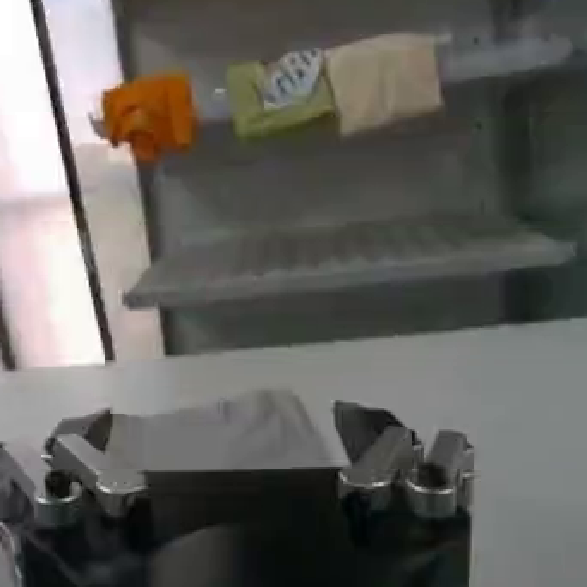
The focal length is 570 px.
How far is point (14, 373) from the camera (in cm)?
70.9
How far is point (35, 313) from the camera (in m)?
2.007
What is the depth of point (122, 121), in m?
1.134
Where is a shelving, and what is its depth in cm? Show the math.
Position in the image: (333, 258)
Edge pixels: (142, 277), (543, 235)
Span in pixels = sqrt((543 - 142)^2 + (277 - 235)^2) = 403 px
Physical span: about 87.1 cm
Depth = focal length * physical span / span in pixels = 570 * 87.1 / 403 = 123.2 cm
